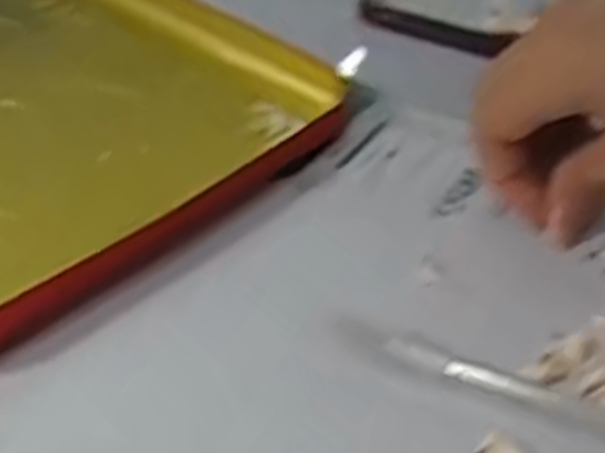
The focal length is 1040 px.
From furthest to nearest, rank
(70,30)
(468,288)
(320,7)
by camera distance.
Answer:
(320,7) > (70,30) > (468,288)

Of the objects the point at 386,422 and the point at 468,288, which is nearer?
the point at 386,422

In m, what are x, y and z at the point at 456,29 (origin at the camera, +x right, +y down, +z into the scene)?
(0.067, -0.086, 0.446)

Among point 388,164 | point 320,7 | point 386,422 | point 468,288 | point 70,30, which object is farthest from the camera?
point 320,7

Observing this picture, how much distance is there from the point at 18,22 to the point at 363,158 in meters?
0.172

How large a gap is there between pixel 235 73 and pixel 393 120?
0.233 ft

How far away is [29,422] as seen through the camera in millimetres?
311

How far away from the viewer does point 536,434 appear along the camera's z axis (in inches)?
11.35

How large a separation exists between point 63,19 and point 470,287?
0.226 metres

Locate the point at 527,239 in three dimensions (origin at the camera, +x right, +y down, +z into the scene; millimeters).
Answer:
(77, 5, 353)

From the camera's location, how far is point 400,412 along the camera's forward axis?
0.298m

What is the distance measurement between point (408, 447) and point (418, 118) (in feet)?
0.508

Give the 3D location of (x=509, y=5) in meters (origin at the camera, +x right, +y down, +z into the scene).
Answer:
(0.088, -0.094, 0.431)

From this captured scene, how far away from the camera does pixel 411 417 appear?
0.296m

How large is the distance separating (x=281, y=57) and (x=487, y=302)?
0.149 meters

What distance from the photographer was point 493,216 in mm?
355

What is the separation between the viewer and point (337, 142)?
0.398m

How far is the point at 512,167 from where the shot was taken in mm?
348

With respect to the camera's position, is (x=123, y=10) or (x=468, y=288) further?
(x=123, y=10)

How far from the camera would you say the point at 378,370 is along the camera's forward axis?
0.308m

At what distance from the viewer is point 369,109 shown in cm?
41.3
